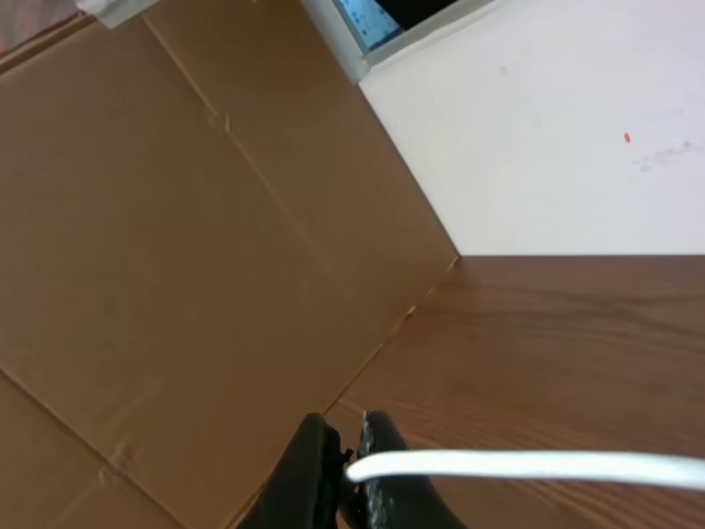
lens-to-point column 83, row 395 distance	550 mm
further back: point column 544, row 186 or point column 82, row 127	Point column 544, row 186
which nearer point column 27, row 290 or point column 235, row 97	Point column 27, row 290
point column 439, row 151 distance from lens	740 mm
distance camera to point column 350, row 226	750 mm
